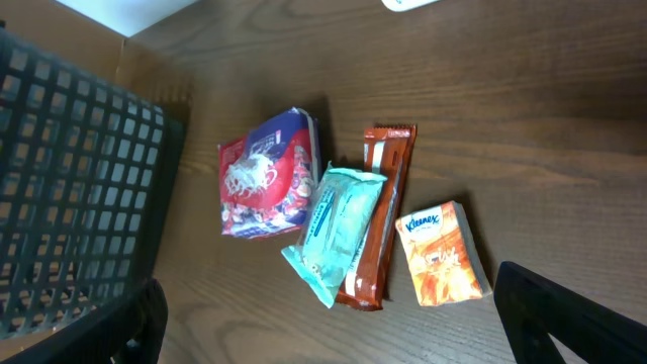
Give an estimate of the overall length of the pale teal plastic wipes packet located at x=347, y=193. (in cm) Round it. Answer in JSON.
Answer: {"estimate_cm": 12}
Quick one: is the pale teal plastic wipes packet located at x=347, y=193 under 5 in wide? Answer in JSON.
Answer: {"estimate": true}
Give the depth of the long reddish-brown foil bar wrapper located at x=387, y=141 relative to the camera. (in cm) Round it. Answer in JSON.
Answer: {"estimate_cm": 32}
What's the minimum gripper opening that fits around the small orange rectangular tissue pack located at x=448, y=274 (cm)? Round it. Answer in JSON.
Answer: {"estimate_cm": 5}
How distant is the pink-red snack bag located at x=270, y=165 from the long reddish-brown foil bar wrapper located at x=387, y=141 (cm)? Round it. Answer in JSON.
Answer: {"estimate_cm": 12}
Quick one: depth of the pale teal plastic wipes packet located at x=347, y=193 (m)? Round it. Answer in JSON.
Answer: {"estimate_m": 0.30}
